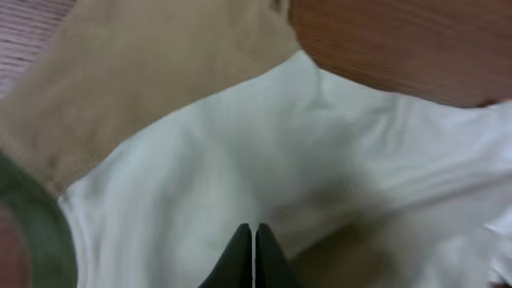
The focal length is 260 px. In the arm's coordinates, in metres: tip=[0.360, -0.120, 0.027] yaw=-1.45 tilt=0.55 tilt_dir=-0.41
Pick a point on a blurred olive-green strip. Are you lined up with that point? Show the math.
Blurred olive-green strip: at (32, 216)
Where the gripper would land: (233, 212)
Error right in the image ~ -0.083 m
Error up in the image ~ 0.004 m
Image right, in the arm's axes = (cos(yaw), sin(yaw)) = (cos(-1.45), sin(-1.45)) = (0.121, -0.993)
Image up, in the arm's axes = (-sin(yaw), cos(yaw)) = (0.993, 0.121)
Move = error right * image right + error up * image up = -0.083 * (0.121, -0.993) + 0.004 * (0.993, 0.121) = (-0.006, 0.083) m
Target = tip + move = (0.360, -0.120) + (-0.006, 0.083) = (0.354, -0.037) m
Length of the move = sqrt((-0.006)**2 + 0.083**2) = 0.083 m
Lined up (within 0.02 m)? 0.083 >= 0.02, so no
